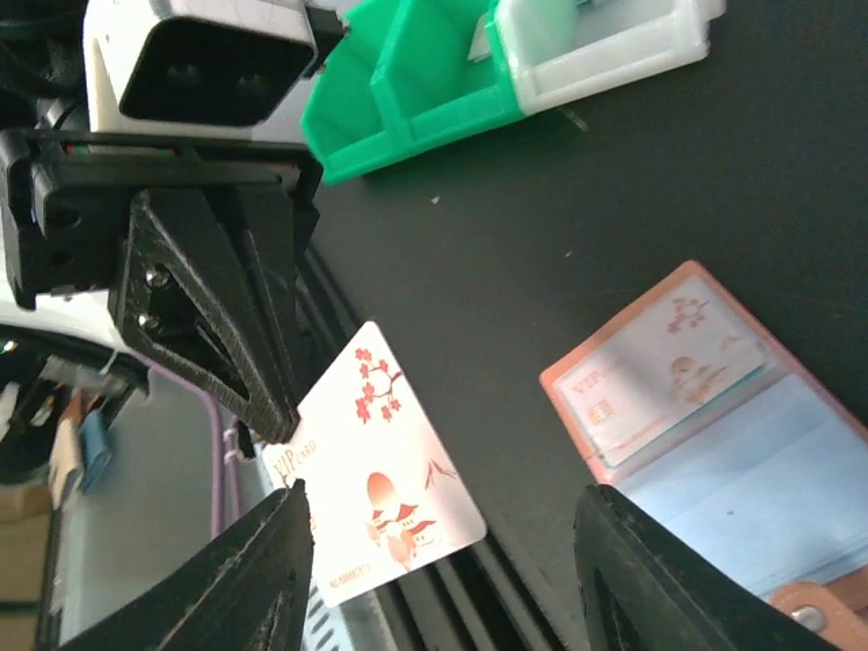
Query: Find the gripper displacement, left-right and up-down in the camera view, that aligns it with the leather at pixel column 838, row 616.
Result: Right: 13.5 cm / down: 9.4 cm.
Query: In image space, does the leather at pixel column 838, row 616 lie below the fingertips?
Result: Yes.
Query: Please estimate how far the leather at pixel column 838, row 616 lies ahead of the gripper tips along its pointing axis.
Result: 4.9 cm.
